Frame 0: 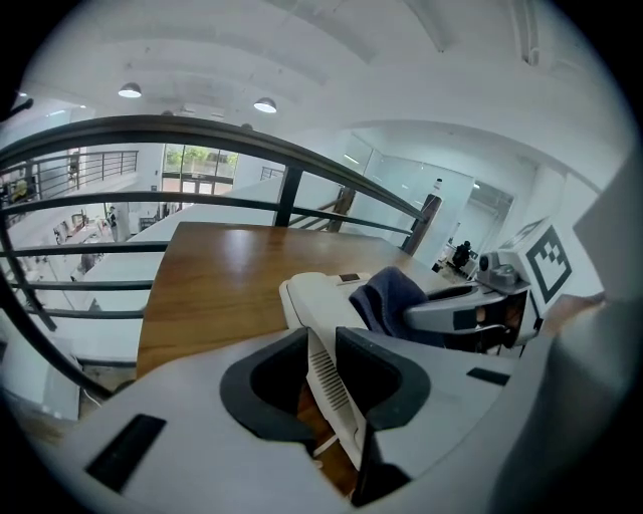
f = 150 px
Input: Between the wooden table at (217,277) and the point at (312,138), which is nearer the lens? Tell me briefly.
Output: It's the wooden table at (217,277).
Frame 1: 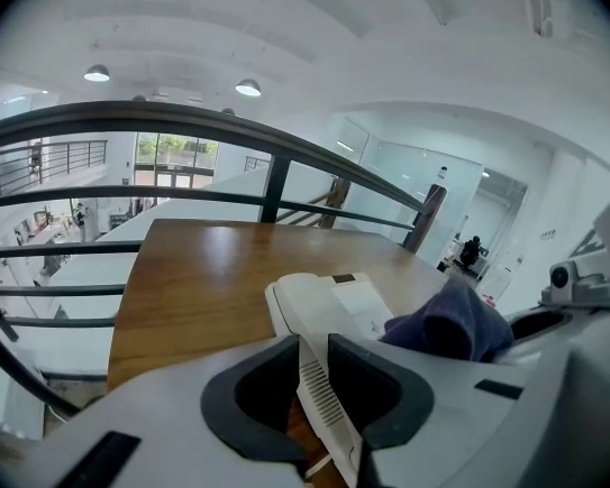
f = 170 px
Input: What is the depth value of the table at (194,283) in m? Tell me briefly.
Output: It's 0.25 m away.
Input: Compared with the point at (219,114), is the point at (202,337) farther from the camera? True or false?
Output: false
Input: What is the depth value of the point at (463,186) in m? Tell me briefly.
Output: Looks like 3.31 m.
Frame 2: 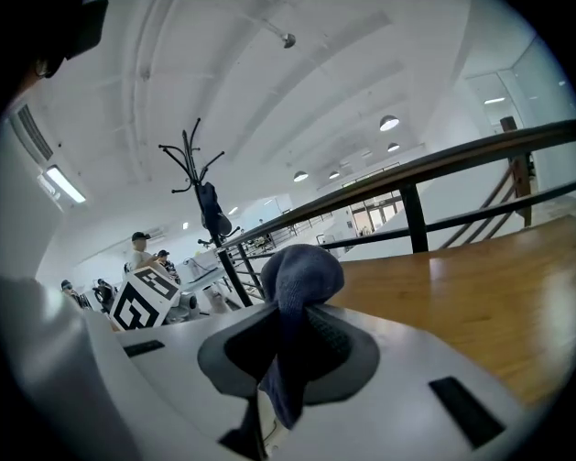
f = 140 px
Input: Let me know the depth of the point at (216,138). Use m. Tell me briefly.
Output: That's 3.62 m.
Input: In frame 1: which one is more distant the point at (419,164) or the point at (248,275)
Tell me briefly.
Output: My answer is the point at (419,164).
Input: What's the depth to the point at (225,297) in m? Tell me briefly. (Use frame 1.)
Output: Looks like 0.24 m.
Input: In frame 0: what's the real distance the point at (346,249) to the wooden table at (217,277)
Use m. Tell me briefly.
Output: 0.45 m
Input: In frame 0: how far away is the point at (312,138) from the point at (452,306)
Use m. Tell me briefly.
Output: Roughly 5.50 m in a straight line.
